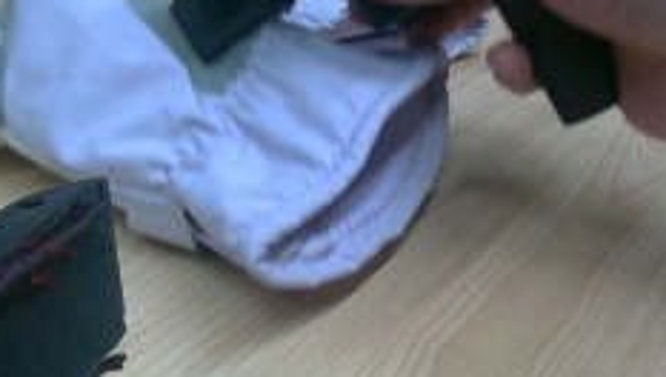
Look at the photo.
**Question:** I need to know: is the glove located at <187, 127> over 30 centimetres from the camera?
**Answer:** No.

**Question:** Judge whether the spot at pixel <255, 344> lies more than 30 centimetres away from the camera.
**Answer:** No.

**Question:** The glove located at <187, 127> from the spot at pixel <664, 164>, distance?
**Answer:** Around 18.9 centimetres.

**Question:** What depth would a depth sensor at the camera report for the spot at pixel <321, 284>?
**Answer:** Around 19.5 centimetres.

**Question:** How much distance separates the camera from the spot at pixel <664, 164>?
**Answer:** Around 24.8 centimetres.

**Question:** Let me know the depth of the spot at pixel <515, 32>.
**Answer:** Around 18.4 centimetres.

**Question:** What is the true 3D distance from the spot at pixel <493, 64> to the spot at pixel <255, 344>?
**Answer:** Around 11.1 centimetres.

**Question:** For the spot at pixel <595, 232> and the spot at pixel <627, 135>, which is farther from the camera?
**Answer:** The spot at pixel <627, 135>.

